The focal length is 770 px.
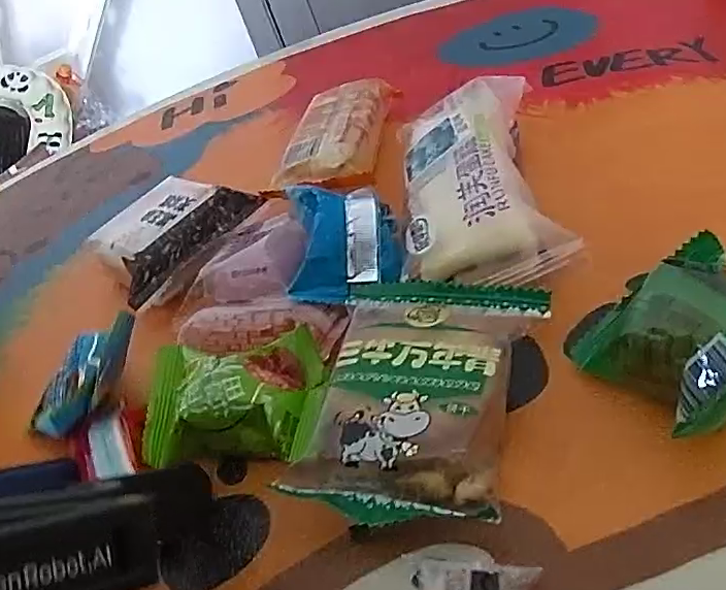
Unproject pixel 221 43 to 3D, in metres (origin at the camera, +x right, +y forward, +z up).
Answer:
(-0.364, 1.863, 0.641)

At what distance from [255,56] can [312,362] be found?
180.7 centimetres

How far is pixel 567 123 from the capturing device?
331 mm

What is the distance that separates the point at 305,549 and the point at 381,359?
5.5 centimetres

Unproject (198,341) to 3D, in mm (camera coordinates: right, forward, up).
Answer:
(-54, 250, -14)

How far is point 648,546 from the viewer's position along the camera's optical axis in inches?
6.48

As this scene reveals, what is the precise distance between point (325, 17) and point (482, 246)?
1.782 m

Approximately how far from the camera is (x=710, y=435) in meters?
0.182

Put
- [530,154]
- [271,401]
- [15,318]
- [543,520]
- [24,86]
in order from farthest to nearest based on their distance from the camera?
[24,86], [15,318], [530,154], [271,401], [543,520]

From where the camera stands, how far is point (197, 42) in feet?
6.084

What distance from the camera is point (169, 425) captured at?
0.225 meters

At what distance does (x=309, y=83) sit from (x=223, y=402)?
0.987 feet

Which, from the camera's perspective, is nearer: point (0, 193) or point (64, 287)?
point (64, 287)

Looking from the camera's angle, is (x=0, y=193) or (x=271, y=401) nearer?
(x=271, y=401)

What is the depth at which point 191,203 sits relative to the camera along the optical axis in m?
0.310

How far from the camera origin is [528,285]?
0.250 metres

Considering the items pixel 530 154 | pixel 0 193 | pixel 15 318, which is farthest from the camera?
pixel 0 193

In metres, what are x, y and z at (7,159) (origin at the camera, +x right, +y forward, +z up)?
(-0.822, 1.643, 0.342)

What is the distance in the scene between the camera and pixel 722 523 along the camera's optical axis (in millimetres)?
162

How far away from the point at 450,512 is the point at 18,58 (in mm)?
1913

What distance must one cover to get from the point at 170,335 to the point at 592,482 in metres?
0.173

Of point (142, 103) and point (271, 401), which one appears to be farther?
point (142, 103)

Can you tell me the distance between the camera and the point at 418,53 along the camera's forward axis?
1.491 feet
